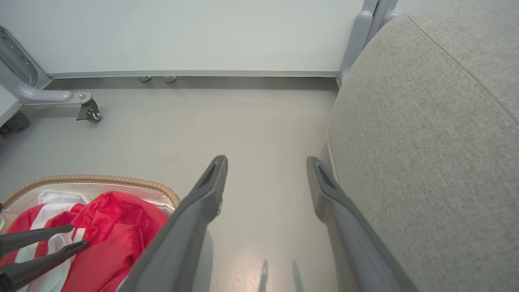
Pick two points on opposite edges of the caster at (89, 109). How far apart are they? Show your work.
Actual size ≈ 6.3 cm
Opposite edges: (88, 120), (92, 98)
Size in the image = √((92 − 88)² + (120 − 98)²) = 22 px
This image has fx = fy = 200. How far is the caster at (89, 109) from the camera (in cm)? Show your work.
Distance = focal length × actual size ÷ size in the image = 200 × 6.3 ÷ 22 = 57.3 cm
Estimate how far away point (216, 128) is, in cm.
55.1
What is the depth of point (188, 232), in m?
0.07
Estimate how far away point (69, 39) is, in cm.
52.1
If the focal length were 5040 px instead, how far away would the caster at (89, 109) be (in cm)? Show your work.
Distance = focal length × actual size ÷ size in the image = 5040 × 6.3 ÷ 22 = 1443.3 cm
